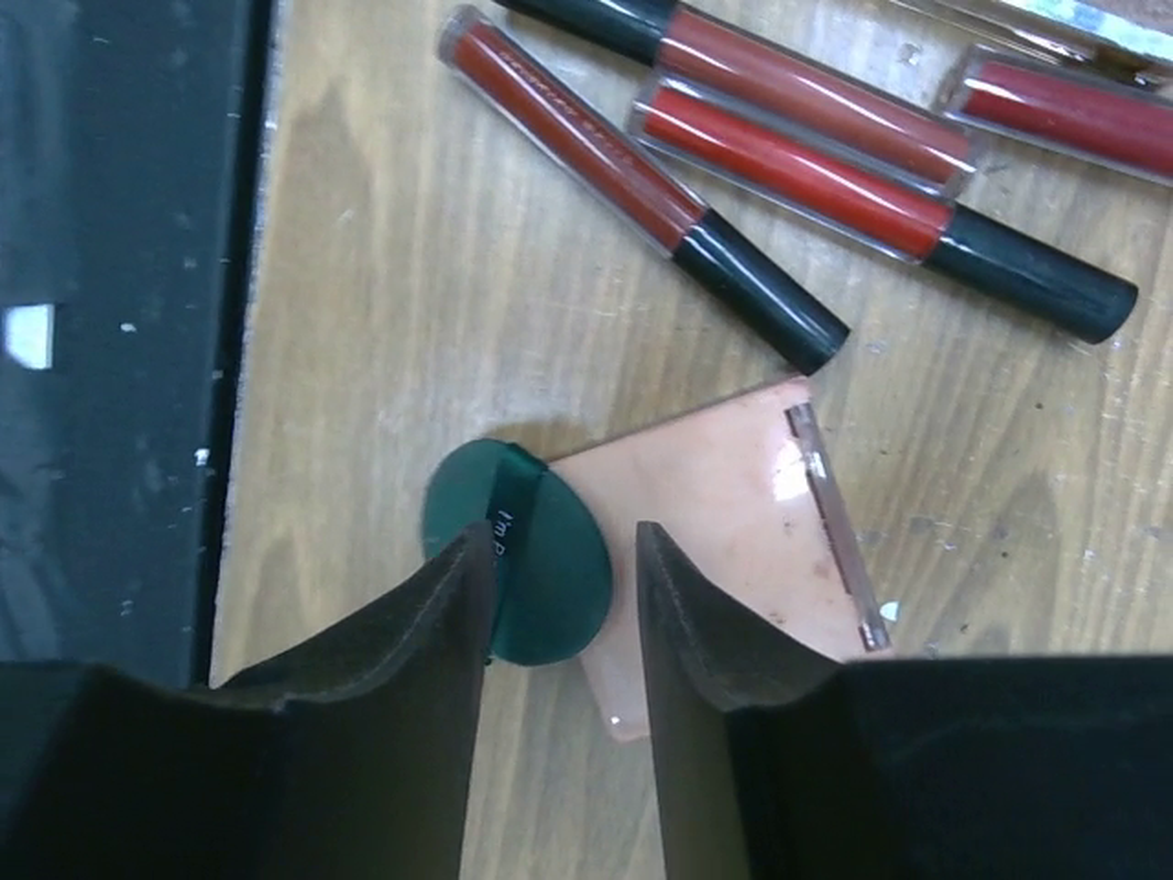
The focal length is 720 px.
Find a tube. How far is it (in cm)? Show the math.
Pixel: (495, 65)
Edges: (619, 212), (657, 168)
Apparent span = sqrt((657 - 619)^2 + (212 - 168)^2) = 58 px
Physical span ≈ 1.2 cm
Depth = focal length * physical span / apparent span = 720 * 1.2 / 58 = 14.9 cm
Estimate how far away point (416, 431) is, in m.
0.172
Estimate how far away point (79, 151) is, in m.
0.174
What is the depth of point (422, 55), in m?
0.158
